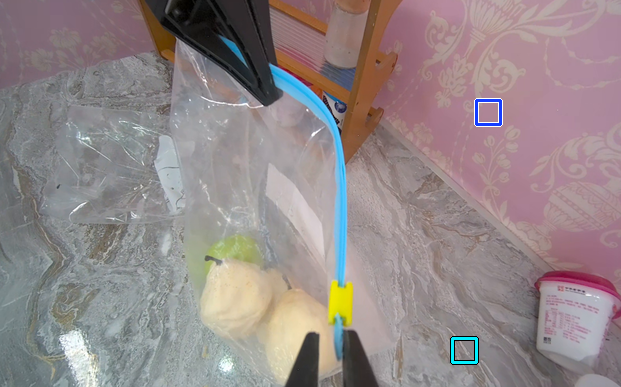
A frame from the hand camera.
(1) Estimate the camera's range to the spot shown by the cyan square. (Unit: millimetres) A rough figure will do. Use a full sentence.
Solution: Measured from the camera, the spot shown by the cyan square is 365 mm away.
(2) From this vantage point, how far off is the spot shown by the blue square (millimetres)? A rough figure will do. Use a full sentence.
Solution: The camera sees the spot shown by the blue square at a depth of 435 mm.
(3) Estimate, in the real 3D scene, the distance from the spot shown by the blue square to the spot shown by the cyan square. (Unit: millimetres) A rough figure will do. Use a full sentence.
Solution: The spot shown by the cyan square lies at a distance from the spot shown by the blue square of about 357 mm.
